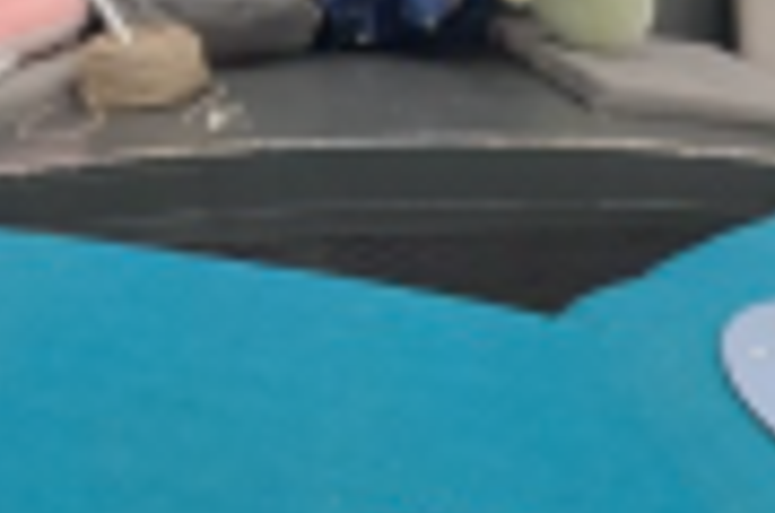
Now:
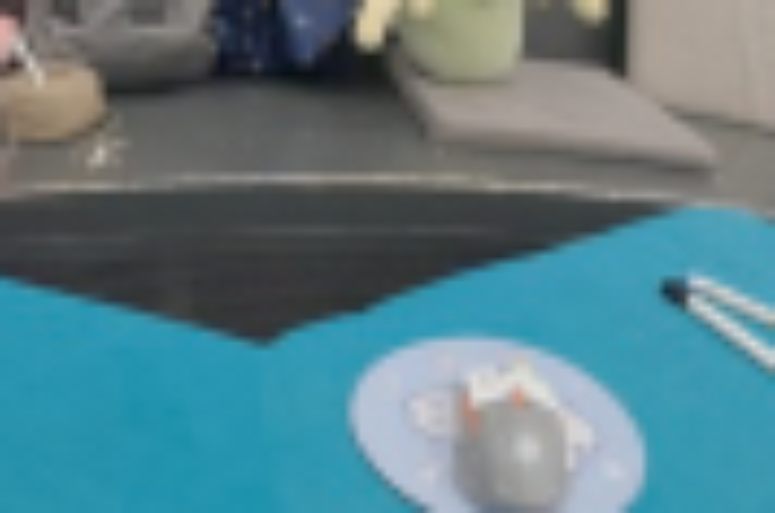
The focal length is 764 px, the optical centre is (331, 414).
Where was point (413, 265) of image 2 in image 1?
[603, 242]
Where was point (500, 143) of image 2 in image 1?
[667, 108]
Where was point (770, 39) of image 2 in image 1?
out of view
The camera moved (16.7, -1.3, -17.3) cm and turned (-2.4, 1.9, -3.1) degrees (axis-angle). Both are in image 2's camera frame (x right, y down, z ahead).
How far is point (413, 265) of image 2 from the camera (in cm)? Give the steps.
Same point in image 1: (603, 242)
Lens distortion: too large to triangulate
Depth by eye ≈ 91.4 cm
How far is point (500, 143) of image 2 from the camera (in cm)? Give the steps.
Same point in image 1: (667, 108)
Lens distortion: too large to triangulate
Depth by eye ≈ 96.4 cm
